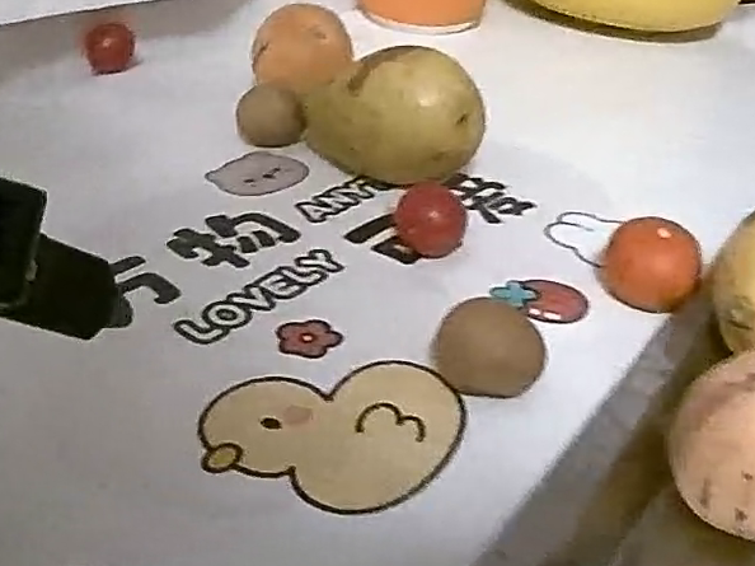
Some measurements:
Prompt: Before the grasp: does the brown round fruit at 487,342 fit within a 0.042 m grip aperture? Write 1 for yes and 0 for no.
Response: 1

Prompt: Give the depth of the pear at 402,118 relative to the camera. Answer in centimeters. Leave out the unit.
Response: 33.1

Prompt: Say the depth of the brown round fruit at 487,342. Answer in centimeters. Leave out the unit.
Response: 25.0

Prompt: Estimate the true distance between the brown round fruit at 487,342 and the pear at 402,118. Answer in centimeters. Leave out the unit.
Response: 11.6

